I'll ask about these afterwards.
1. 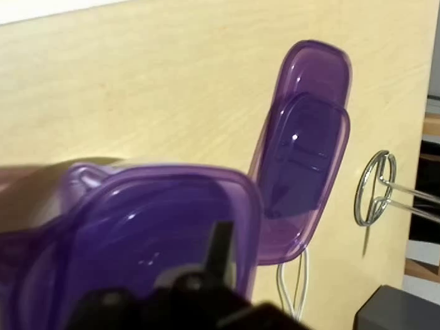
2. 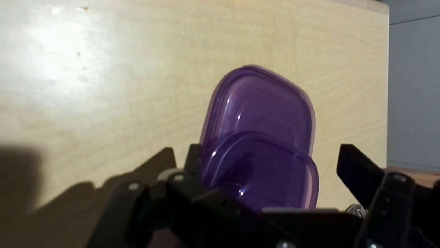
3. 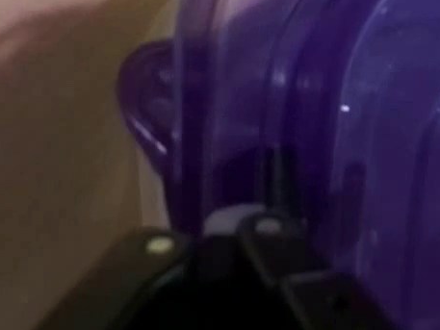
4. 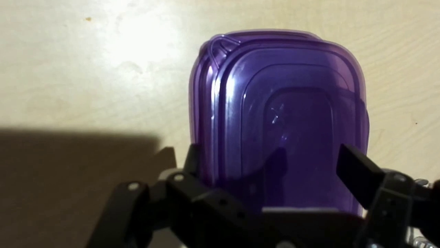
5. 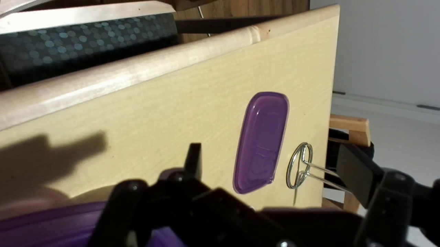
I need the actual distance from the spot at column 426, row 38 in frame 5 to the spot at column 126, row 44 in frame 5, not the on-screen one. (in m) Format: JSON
{"answer_m": 1.980}
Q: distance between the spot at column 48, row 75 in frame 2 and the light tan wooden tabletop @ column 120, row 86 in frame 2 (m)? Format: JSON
{"answer_m": 0.035}
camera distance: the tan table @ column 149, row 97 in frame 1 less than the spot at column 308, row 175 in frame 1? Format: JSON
{"answer": true}
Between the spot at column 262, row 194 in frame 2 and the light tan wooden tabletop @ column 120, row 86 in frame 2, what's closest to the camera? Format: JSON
{"answer": "light tan wooden tabletop @ column 120, row 86 in frame 2"}
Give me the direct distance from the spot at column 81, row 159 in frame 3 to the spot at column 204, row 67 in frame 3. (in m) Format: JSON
{"answer_m": 0.104}
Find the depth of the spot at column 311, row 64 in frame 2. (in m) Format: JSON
{"answer_m": 0.296}
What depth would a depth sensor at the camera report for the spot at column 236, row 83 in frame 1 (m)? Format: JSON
{"answer_m": 0.451}
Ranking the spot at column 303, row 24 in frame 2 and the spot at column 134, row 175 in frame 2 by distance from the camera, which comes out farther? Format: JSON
{"answer": "spot at column 303, row 24 in frame 2"}
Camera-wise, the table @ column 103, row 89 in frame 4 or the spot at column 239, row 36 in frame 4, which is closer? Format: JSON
{"answer": "table @ column 103, row 89 in frame 4"}
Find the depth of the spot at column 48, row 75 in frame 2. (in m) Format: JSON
{"answer_m": 0.124}
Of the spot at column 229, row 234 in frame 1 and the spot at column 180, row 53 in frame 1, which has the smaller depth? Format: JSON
{"answer": "spot at column 229, row 234 in frame 1"}
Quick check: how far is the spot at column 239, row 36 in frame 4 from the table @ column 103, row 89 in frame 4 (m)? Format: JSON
{"answer_m": 0.107}
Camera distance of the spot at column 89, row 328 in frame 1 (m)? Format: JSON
{"answer_m": 0.100}
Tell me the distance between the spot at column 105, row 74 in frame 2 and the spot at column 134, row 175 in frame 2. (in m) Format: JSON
{"answer_m": 0.063}
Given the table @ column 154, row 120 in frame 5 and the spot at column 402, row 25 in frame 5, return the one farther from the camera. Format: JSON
{"answer": "spot at column 402, row 25 in frame 5"}
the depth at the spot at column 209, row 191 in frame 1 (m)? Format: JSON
{"answer_m": 0.305}
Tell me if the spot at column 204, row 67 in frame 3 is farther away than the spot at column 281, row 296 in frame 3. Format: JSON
{"answer": true}
